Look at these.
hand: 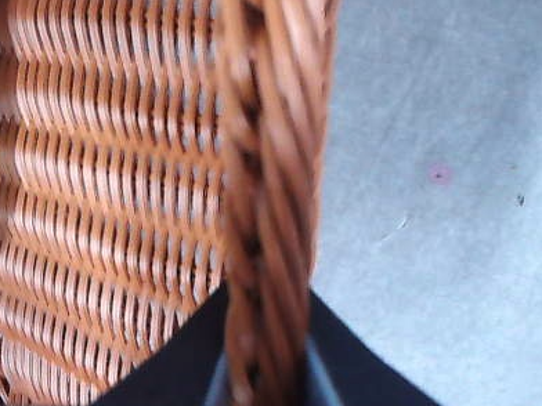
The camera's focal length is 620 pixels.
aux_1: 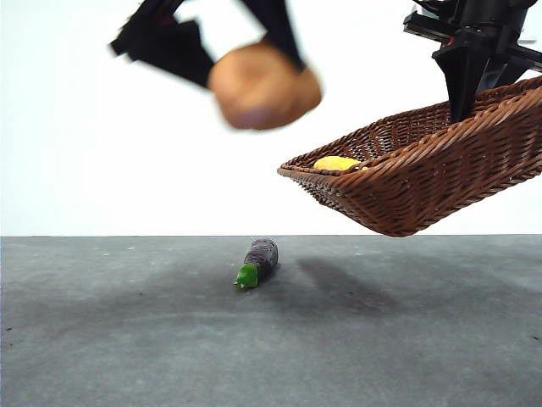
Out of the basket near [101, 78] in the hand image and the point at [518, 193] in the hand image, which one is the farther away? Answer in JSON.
{"value": "point at [518, 193] in the hand image"}
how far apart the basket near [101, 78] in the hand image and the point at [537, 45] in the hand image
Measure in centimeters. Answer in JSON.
{"value_cm": 19.1}
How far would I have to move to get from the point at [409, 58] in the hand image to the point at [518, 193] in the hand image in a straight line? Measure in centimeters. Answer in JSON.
{"value_cm": 8.0}
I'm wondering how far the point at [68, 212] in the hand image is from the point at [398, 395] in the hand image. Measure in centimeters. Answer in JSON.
{"value_cm": 14.3}
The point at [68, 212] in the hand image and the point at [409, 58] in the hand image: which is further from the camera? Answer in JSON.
{"value": "point at [409, 58] in the hand image"}
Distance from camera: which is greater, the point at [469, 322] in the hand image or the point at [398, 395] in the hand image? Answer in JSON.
{"value": "point at [469, 322] in the hand image"}
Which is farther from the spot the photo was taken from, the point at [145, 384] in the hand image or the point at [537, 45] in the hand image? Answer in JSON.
{"value": "point at [537, 45] in the hand image"}
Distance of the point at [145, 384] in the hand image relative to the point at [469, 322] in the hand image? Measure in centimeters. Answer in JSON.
{"value_cm": 25.0}
